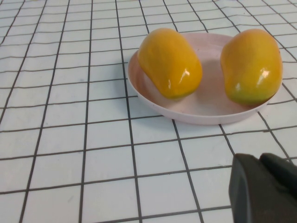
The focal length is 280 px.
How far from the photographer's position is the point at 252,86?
0.939 ft

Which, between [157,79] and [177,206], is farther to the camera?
[157,79]

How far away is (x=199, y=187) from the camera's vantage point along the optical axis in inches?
9.70

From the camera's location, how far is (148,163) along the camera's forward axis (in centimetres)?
26.9

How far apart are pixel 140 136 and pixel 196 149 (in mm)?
59

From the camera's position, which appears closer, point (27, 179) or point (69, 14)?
point (27, 179)

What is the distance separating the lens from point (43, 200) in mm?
245

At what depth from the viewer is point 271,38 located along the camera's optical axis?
0.320 metres

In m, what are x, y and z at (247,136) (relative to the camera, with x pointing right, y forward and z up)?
(0.102, 0.287, -0.022)

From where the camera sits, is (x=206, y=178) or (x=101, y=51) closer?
(x=206, y=178)

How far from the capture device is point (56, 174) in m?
0.264

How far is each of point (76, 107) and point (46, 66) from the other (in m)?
0.113

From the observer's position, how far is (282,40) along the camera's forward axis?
0.426 m

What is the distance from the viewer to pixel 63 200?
0.244 m

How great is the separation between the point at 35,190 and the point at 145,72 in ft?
0.575

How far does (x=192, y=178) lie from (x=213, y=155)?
34 millimetres

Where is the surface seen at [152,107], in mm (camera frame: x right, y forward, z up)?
(6, 311, 8)

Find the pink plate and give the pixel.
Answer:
(199, 114)
